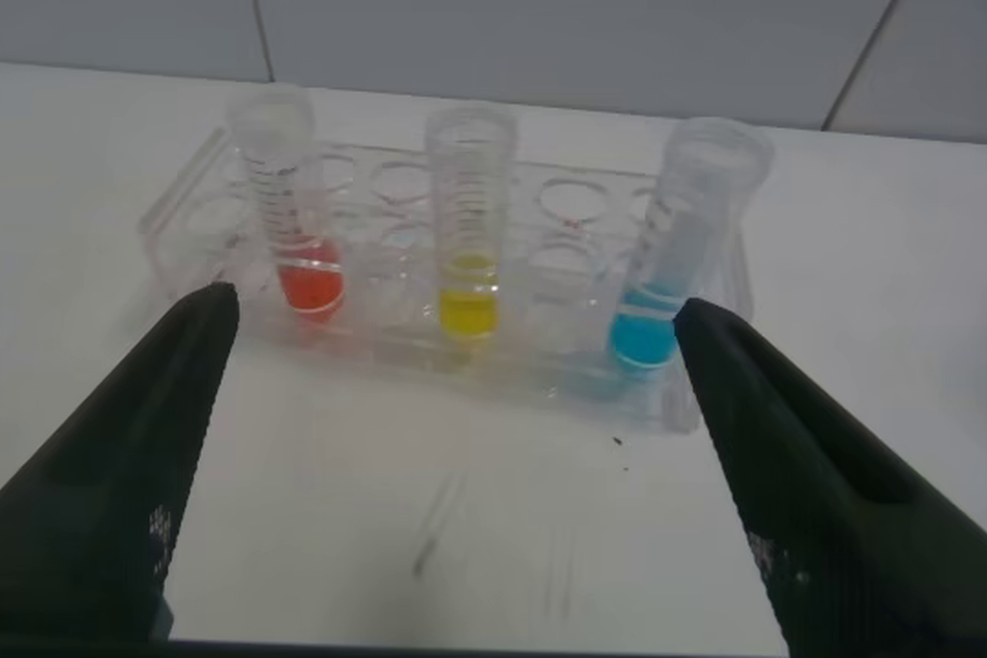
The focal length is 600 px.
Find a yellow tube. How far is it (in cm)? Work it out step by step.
Location: (470, 231)
Edges: (434, 226), (505, 226)
Size in the image = 505 - 434 = 71 px
Real size ≈ 2.8 cm
Depth = focal length · real size / size in the image = 600 · 2.8 / 71 = 23.7 cm
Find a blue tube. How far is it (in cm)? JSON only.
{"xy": [677, 247], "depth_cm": 19.9}
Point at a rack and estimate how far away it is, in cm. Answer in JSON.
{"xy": [373, 192], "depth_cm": 25.7}
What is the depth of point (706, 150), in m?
0.182
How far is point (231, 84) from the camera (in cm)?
47.1
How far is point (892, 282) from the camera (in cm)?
30.5
